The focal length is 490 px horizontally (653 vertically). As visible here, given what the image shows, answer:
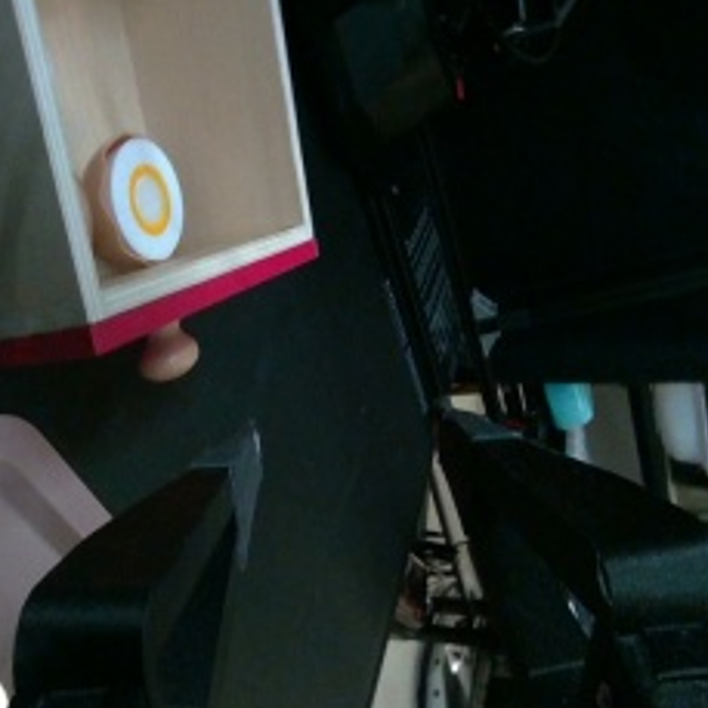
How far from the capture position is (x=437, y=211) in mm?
593

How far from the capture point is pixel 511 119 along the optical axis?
1.836ft

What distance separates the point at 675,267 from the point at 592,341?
0.369 feet

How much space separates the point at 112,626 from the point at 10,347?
0.419 feet

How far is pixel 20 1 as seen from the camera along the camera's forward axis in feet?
0.42

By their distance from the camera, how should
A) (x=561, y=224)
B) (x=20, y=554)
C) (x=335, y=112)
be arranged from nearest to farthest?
(x=20, y=554)
(x=335, y=112)
(x=561, y=224)

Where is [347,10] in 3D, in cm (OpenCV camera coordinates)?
(-0.5, -21.4, 40.4)

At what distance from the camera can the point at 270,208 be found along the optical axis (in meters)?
0.23

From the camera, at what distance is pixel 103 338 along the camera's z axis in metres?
0.14

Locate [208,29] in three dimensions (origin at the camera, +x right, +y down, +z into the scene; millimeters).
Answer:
(-69, -115, 227)

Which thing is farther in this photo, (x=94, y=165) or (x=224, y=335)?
(x=224, y=335)

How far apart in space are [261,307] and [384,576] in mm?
203

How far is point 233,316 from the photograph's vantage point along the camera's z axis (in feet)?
1.00

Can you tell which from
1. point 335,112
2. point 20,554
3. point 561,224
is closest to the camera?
point 20,554

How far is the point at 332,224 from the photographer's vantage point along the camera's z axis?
0.41 m

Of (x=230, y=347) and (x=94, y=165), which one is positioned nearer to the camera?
(x=94, y=165)

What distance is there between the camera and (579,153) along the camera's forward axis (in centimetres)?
54.8

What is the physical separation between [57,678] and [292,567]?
259 millimetres

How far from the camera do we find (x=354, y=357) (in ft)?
1.35

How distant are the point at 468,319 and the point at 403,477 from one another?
0.24m

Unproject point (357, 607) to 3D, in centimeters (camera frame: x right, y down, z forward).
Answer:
(0.2, 14.6, 36.8)

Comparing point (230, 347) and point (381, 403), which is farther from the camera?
point (381, 403)

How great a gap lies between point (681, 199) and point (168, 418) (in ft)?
1.81
